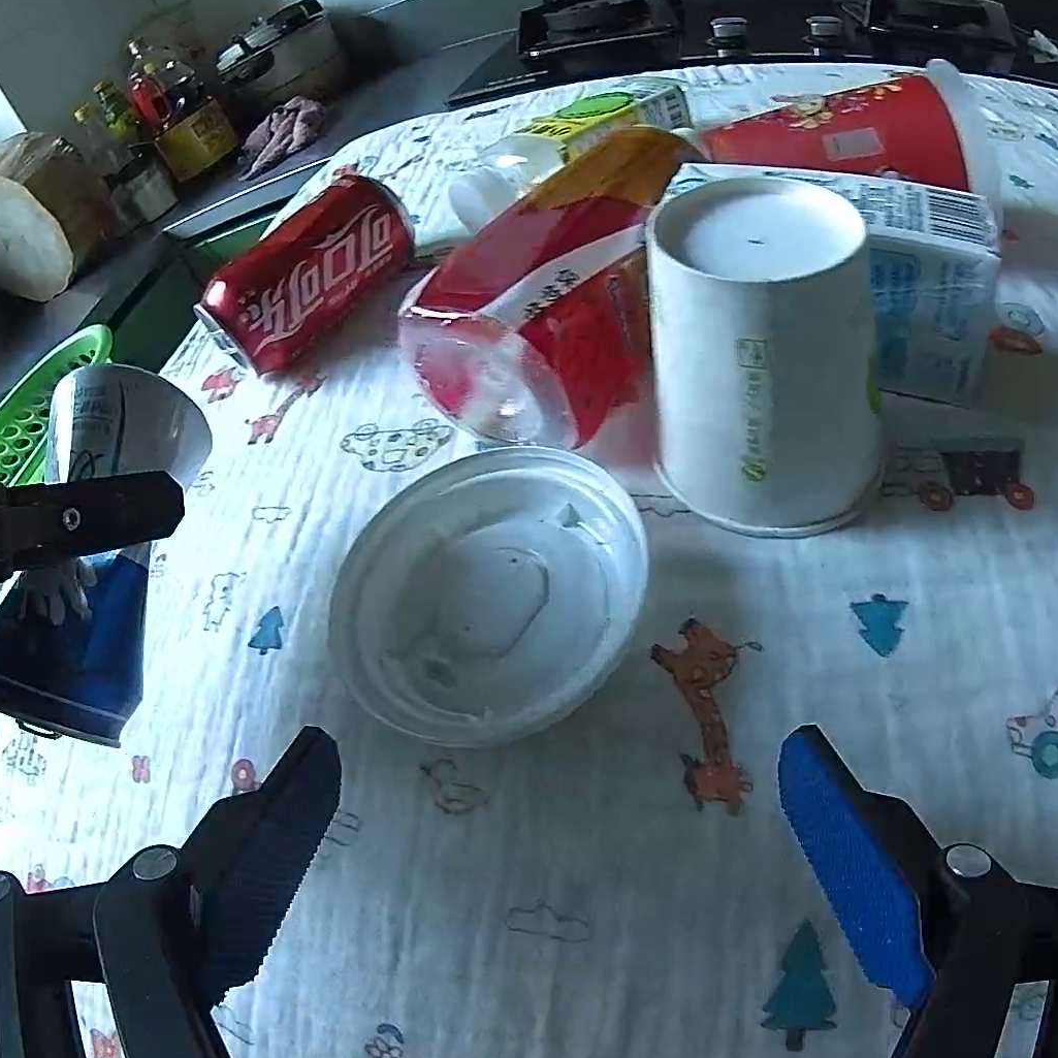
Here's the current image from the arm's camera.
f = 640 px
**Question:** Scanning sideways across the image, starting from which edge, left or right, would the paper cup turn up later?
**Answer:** left

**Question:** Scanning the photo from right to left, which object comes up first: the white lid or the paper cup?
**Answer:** the paper cup

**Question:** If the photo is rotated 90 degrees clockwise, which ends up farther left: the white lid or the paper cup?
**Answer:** the white lid

